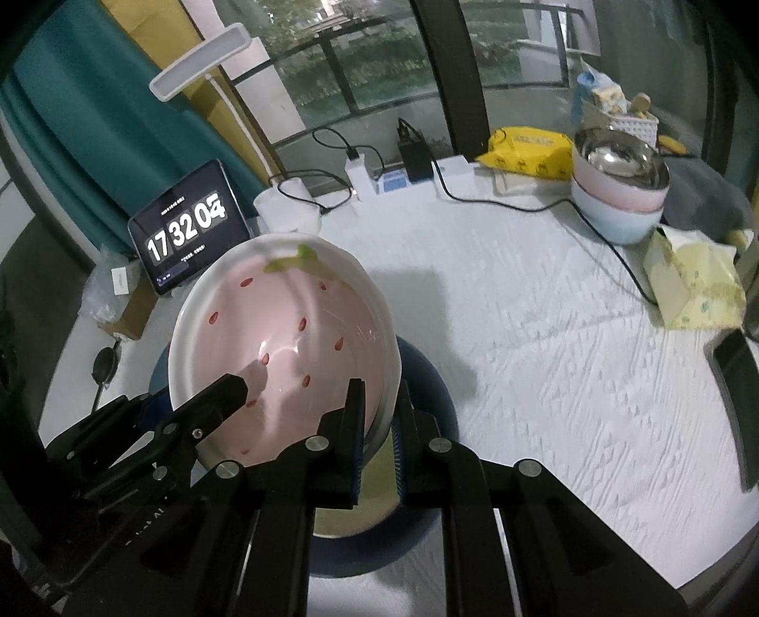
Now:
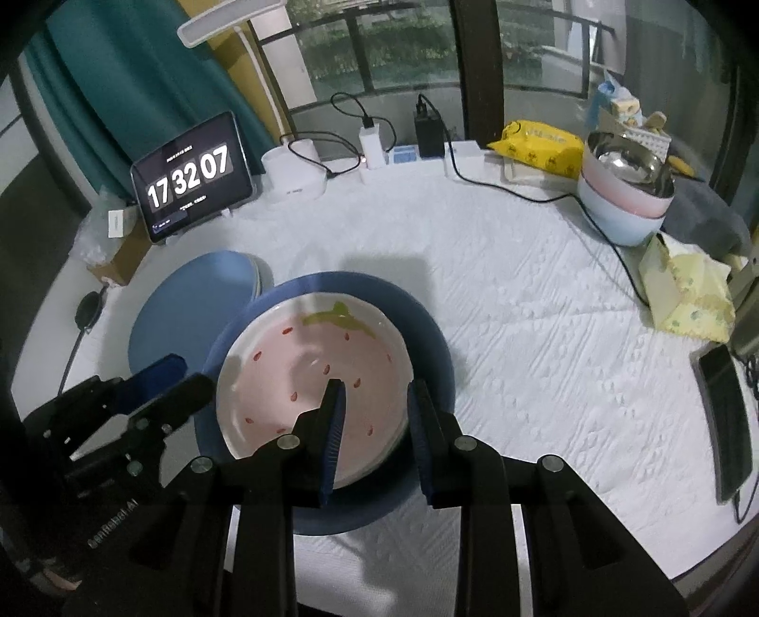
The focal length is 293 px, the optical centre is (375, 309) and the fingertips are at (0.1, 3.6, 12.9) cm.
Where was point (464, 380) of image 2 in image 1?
[474, 414]
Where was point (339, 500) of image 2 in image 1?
[367, 540]
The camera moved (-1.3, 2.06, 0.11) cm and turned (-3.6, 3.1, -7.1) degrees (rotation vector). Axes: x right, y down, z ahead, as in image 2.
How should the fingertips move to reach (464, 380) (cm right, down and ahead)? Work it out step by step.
Same point in image 1: (474, 414)
Lens distortion: too large to triangulate
Depth by eye ≈ 22.0 cm
Right of the camera ≈ 7.0 cm
Down from the camera ≈ 5.6 cm
Offset = (right, down, depth) - fingertips = (7.0, 5.6, 22.0) - (0.1, 3.6, 12.9) = (6.9, 2.0, 9.1) cm
Between the fingers? no
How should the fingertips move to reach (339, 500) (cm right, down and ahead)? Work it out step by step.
Same point in image 1: (367, 540)
Lens distortion: too large to triangulate
Depth by eye ≈ 12.1 cm
Right of the camera ≈ -1.8 cm
Down from the camera ≈ 9.3 cm
Offset = (right, down, depth) - fingertips = (-1.8, 9.3, 12.1) - (0.1, 3.6, 12.9) = (-1.9, 5.7, -0.8) cm
Between the fingers? no
